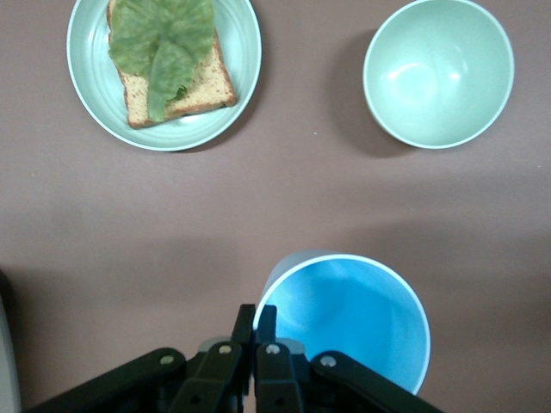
camera depth of the surface at <384, 170>	0.367 m
distance camera to the surface at <187, 107>	0.342 m
the surface at <240, 40> to the surface at <79, 397> straight line	0.346 m
the surface at <96, 176> camera distance	0.377 m
depth at the surface at <184, 53>	0.321 m
estimated depth of the surface at <240, 40>	0.350 m
